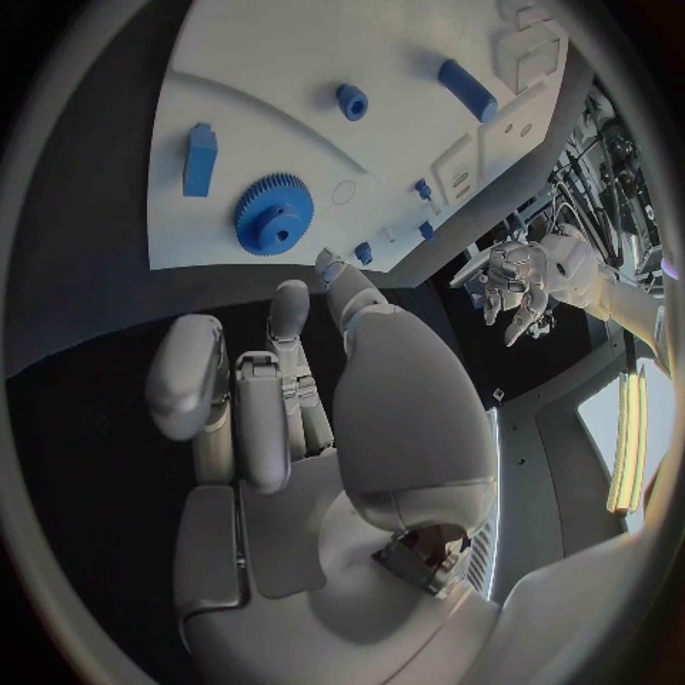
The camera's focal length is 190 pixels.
Is it the case that the spot at x=343, y=176 lies farther from the camera than the spot at x=417, y=181?
No.
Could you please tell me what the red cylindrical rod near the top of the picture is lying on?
The rod is blue, on a white surface.
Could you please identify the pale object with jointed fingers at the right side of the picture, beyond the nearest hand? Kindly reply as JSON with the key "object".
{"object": "robotic hand"}
How far off is the spot at x=481, y=263 from whoever took this picture? (in cm) No need to be exact.
124 centimeters.
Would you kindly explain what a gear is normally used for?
A gear is normally used to pass turning motion from one machine part to another.
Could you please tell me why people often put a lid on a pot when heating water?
A lid keeps heat and steam in, so the water boils sooner.
i need the depth for the toothed blue disc at pixel x=273, y=213
(in cm) No need to be exact.
11 centimeters.
